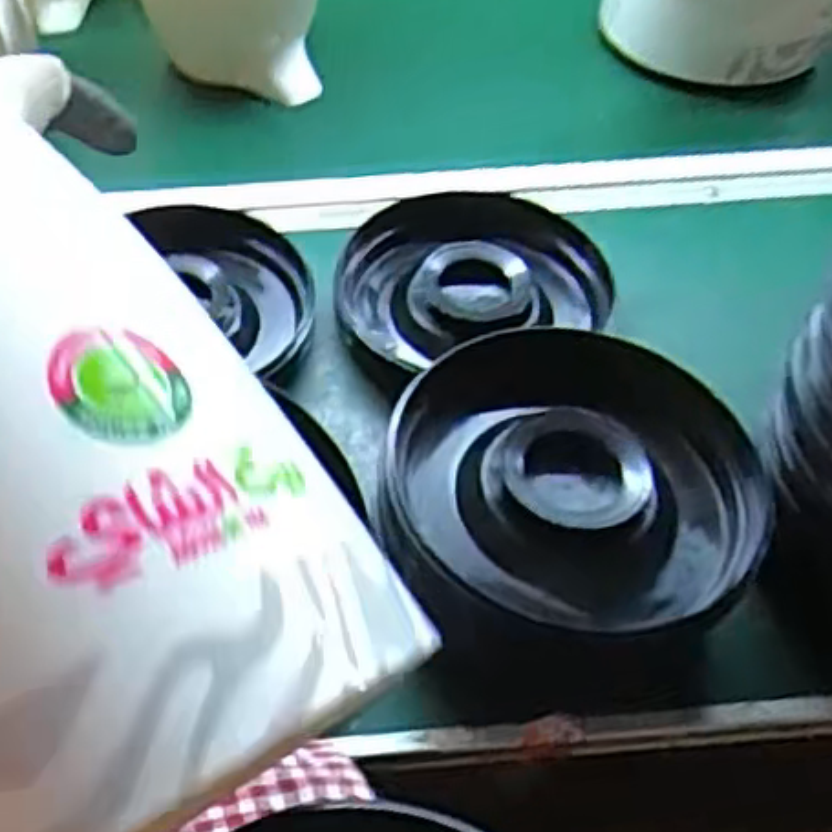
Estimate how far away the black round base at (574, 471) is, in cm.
47.9
